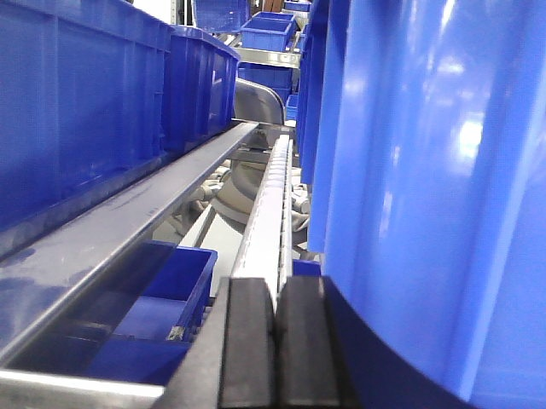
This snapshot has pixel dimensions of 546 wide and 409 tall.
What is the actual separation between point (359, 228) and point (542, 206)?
2.79 inches

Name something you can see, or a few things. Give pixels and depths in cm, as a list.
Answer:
- big blue wall [426,170]: 15.4 cm

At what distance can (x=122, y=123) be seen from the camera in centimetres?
42.1

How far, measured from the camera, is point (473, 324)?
6.37 inches

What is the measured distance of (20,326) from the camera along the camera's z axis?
19.3 cm

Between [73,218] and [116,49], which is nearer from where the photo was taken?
[73,218]

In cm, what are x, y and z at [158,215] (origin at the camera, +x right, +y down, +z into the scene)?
(-8.8, 1.9, 32.6)

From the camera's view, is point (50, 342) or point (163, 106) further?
point (163, 106)

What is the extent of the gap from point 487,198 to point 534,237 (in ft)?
0.074

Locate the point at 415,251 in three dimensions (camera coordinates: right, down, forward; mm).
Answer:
(57, 24, 167)

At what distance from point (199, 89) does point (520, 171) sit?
0.538 m

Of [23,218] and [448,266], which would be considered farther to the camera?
[23,218]

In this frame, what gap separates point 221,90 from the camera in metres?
0.771

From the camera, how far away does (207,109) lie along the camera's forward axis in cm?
68.5

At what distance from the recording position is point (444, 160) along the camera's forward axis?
0.496 feet

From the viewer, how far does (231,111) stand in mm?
906

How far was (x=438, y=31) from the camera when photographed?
0.140 m

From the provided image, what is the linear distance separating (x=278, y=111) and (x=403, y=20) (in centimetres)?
88.0
